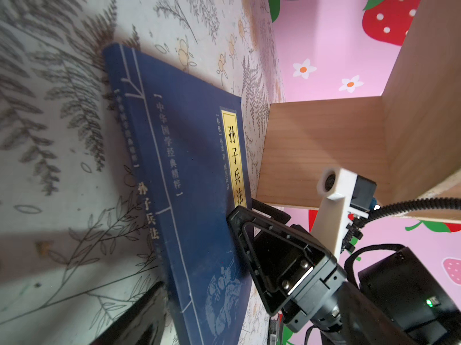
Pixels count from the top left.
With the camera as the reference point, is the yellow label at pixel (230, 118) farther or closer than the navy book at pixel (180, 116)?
Farther.
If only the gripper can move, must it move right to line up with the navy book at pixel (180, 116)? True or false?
False.
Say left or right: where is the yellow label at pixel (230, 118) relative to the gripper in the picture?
Left.
